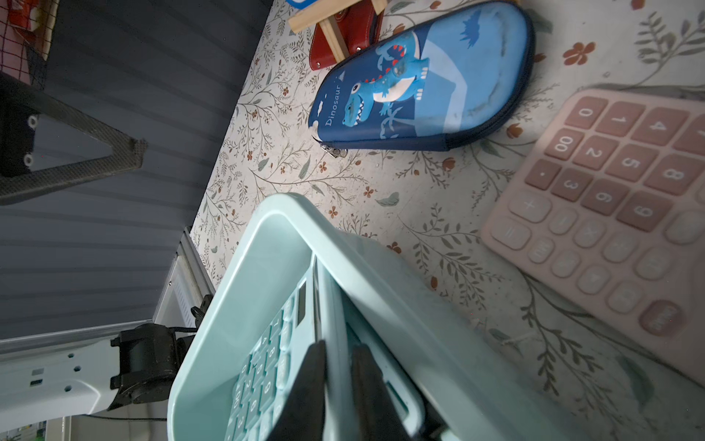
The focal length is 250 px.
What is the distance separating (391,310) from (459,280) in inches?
5.92

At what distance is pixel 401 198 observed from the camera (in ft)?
0.848

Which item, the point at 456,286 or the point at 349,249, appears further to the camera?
the point at 456,286

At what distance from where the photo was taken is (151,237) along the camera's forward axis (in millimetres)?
561

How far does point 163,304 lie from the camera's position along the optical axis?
624mm

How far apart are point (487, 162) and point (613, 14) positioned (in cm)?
11.6

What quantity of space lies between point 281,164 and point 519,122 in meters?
0.308

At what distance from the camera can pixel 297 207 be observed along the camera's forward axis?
0.132m

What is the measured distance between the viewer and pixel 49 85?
367 millimetres

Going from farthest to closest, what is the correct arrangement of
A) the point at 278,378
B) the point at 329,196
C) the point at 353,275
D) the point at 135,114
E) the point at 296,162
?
the point at 135,114 → the point at 296,162 → the point at 329,196 → the point at 278,378 → the point at 353,275

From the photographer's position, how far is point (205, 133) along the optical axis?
1.730 feet

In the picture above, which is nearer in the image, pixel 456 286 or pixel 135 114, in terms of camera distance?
pixel 456 286

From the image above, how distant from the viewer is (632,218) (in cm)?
14.3

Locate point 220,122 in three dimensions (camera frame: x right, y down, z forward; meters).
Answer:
(-0.261, -0.189, 0.536)

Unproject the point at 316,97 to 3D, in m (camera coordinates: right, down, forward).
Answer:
(-0.032, -0.139, 0.311)

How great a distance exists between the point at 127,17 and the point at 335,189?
41.8cm

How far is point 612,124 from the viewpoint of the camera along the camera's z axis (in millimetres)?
153

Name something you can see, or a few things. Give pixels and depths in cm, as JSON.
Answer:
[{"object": "box", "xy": [266, 228], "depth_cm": 15.3}]
